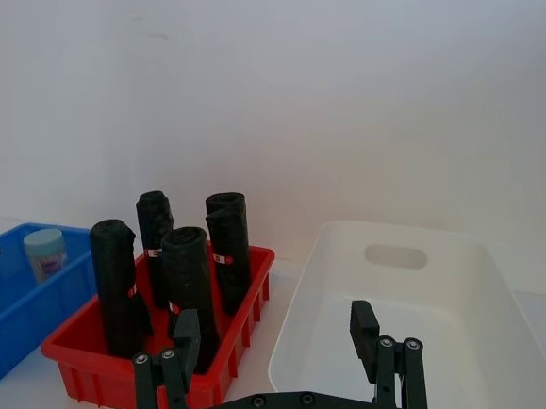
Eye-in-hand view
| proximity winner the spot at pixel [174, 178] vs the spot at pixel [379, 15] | The spot at pixel [379, 15]. |
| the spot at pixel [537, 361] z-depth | 285 millimeters. |
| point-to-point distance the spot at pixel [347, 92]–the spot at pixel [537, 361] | 357 millimeters. |
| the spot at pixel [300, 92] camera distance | 512 millimeters. |
